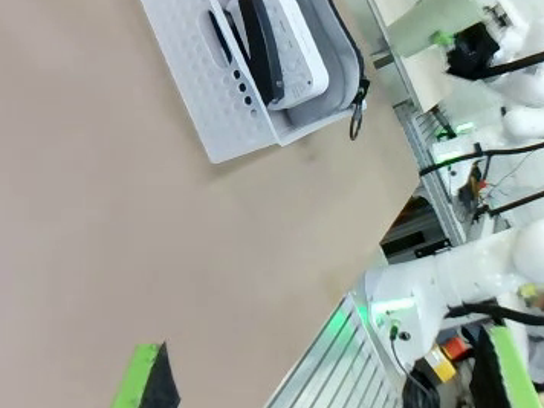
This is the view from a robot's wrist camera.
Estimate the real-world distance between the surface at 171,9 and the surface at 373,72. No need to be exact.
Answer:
68 cm
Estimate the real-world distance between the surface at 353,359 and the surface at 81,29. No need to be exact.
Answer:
70 cm
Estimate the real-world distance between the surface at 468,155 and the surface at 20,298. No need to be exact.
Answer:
224 cm
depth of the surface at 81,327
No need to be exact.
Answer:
32 cm
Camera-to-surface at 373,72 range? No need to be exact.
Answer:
107 cm
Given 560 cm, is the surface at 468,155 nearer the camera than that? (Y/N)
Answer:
Y
